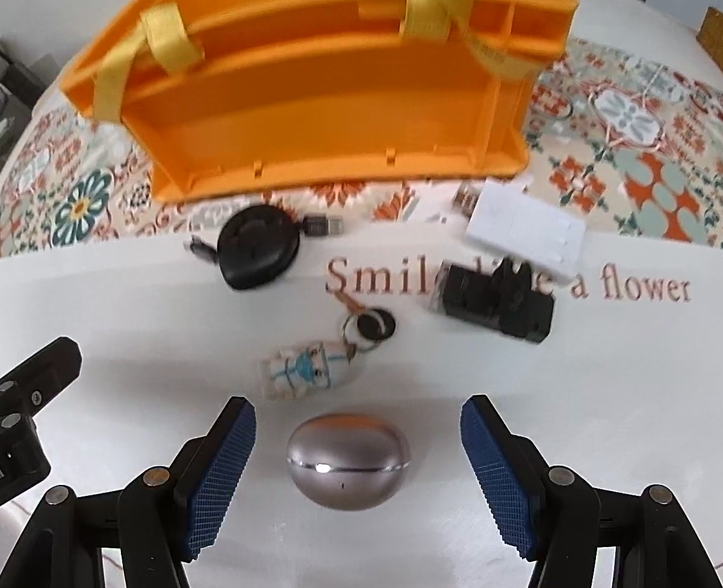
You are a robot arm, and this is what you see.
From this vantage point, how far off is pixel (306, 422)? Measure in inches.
Pixel (306, 422) appears at a camera distance of 7.2 in.

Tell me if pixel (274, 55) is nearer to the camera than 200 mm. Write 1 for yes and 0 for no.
1

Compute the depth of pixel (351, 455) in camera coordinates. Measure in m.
In camera coordinates, pixel (351, 455) has a depth of 0.168 m.

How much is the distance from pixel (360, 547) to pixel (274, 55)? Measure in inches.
The straight-line distance between pixel (360, 547) and pixel (274, 55) is 10.3 in.

